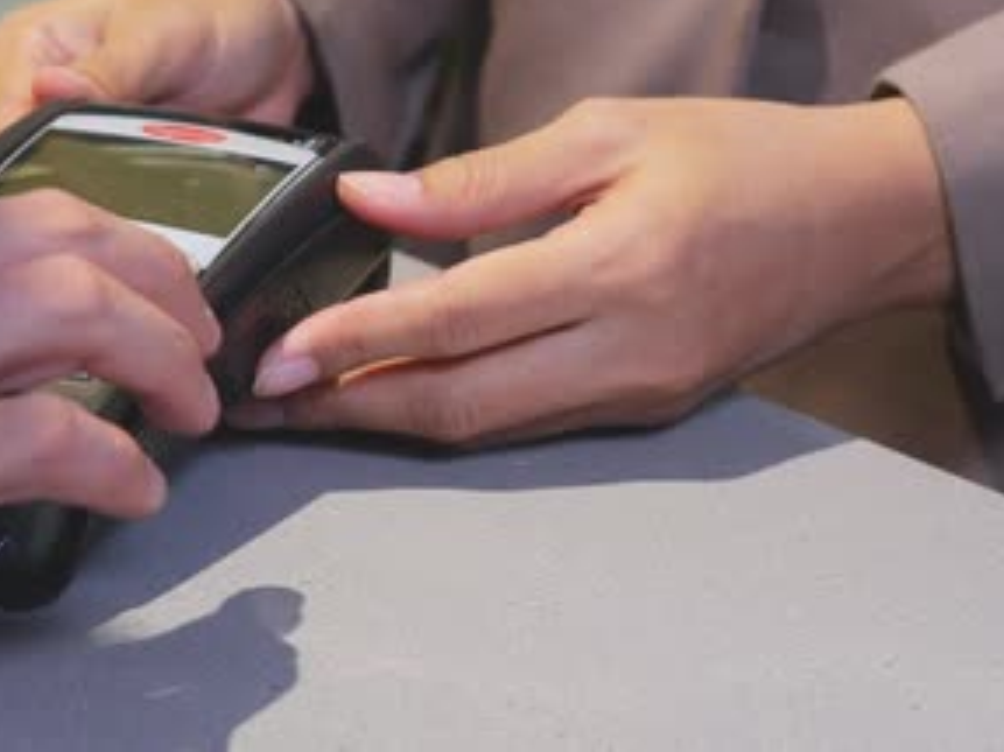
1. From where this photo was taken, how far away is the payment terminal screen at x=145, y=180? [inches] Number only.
35.4
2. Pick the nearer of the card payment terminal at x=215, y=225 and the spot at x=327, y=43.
card payment terminal at x=215, y=225
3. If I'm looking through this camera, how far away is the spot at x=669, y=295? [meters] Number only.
0.902
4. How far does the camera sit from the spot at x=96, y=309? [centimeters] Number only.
77.6
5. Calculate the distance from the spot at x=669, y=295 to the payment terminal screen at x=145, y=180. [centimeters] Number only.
13.5
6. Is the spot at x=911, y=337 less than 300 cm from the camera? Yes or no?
Yes.
